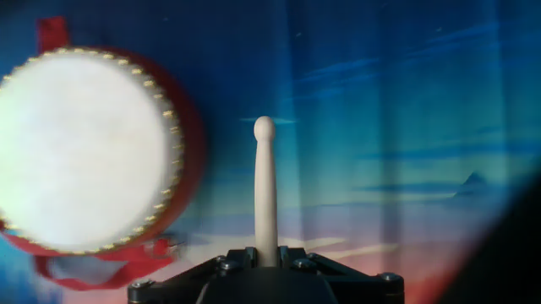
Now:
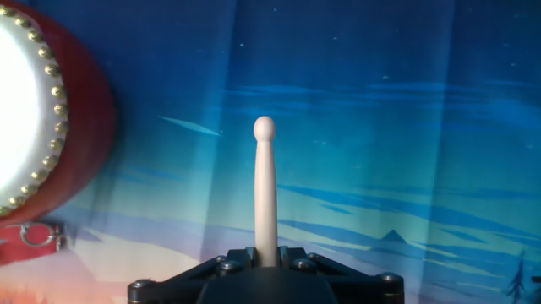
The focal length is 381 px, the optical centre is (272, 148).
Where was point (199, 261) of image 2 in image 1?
hidden
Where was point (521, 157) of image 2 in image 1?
out of view
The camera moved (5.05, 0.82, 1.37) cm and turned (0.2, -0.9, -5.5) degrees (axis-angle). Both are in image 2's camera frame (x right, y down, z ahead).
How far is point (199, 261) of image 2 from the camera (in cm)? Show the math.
Same point in image 1: hidden, so can't triangulate
Depth ~ 38.4 cm
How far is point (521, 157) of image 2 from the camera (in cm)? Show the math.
Same point in image 1: out of view, so can't triangulate
Depth ~ 38.9 cm
